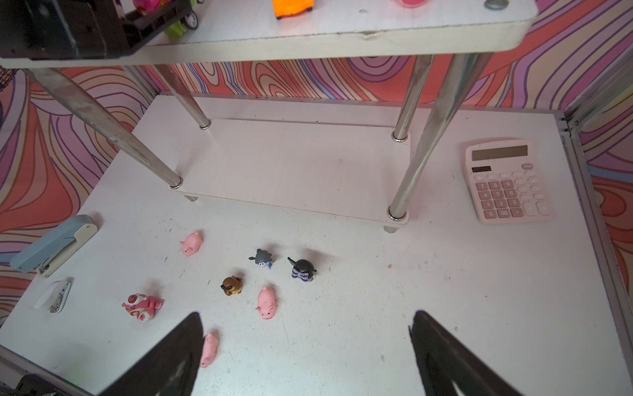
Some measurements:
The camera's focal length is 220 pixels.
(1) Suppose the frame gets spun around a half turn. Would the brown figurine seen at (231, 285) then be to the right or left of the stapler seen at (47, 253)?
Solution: Left
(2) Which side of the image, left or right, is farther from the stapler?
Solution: Right
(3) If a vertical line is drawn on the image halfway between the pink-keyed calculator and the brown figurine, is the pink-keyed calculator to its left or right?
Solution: Right
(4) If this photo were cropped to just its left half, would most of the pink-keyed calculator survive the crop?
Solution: No
